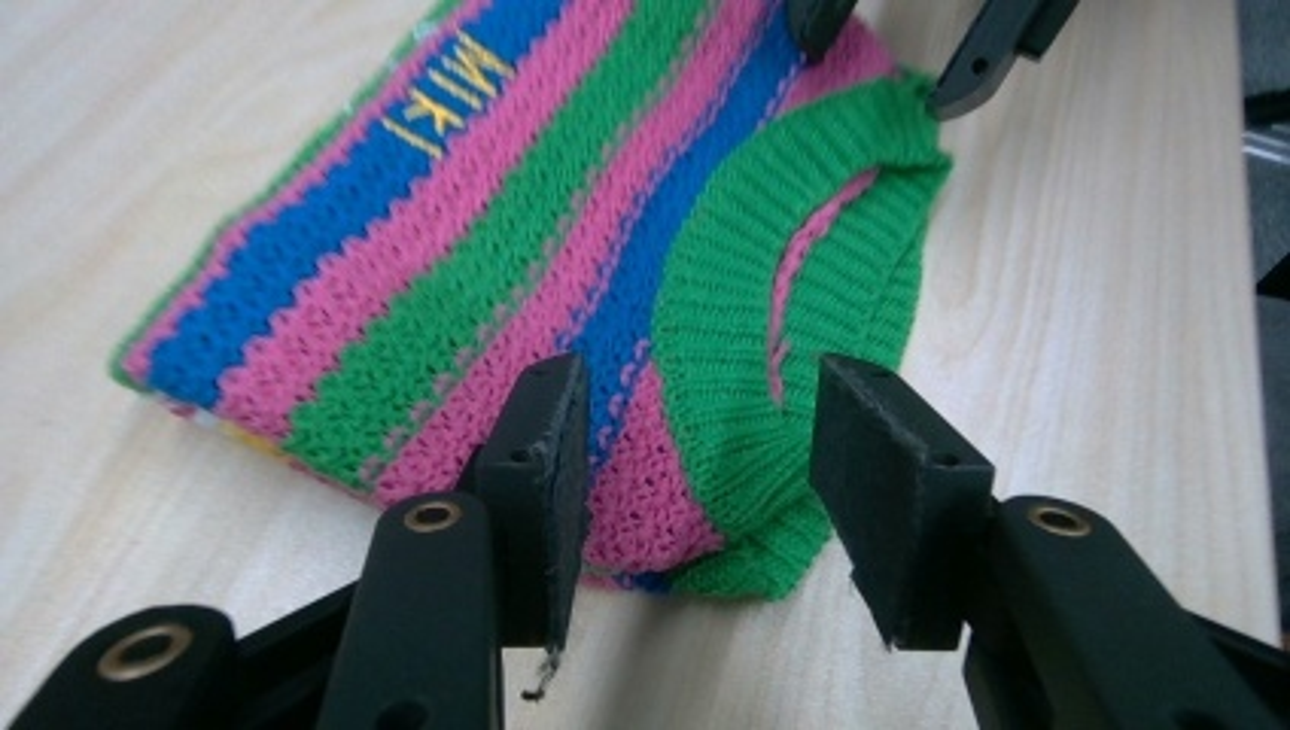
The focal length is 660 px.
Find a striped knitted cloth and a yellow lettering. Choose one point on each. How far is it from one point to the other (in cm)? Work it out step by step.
Striped knitted cloth: pixel (606, 190), depth ≈ 14.4 cm
Yellow lettering: pixel (397, 129), depth ≈ 13.5 cm
Difference across the image ≈ 4.4 cm
Depth difference = 14.4 - 13.5 = 0.9 cm
Straight-line distance = √(difference across the image² + depth difference²) = √(4.4² + 0.9²) = 4.5 cm
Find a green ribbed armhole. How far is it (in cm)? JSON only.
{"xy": [865, 129], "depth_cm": 16.0}
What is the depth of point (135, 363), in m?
0.110
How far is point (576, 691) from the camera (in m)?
0.116
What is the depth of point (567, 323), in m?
0.117
